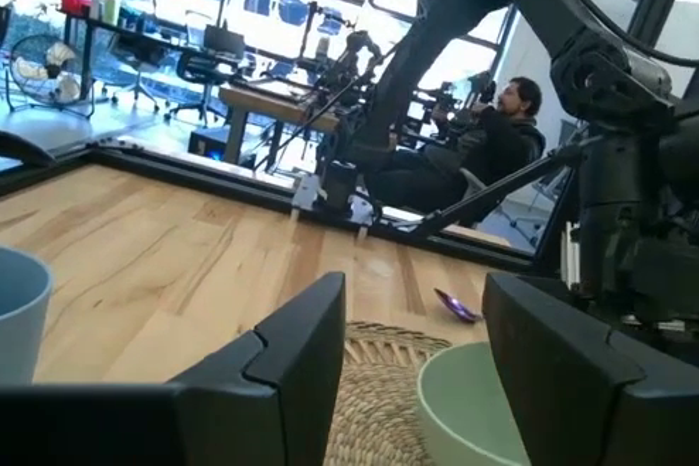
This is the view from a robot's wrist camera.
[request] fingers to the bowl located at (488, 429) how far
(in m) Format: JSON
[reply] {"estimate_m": 0.281}
